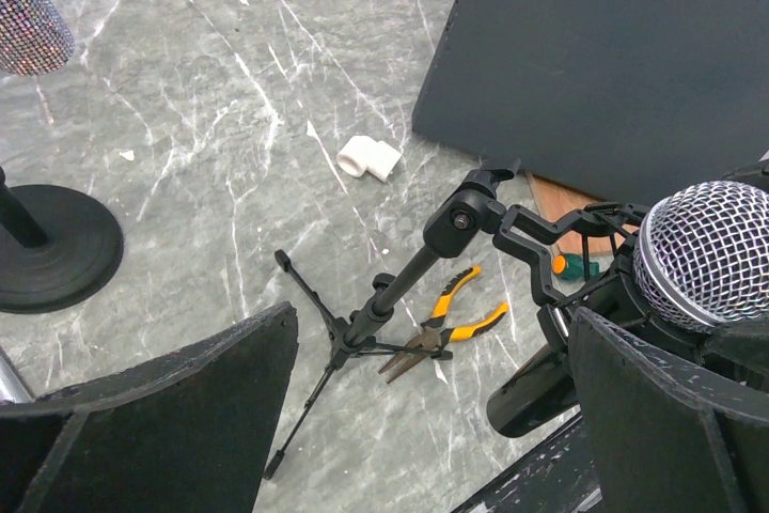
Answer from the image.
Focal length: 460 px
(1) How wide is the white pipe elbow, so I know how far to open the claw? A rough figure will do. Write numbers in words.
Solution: fifty-seven millimetres
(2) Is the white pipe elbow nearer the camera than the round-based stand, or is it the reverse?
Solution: the round-based stand
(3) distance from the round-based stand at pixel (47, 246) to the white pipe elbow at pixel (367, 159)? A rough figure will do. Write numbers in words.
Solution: two hundred eighty-seven millimetres
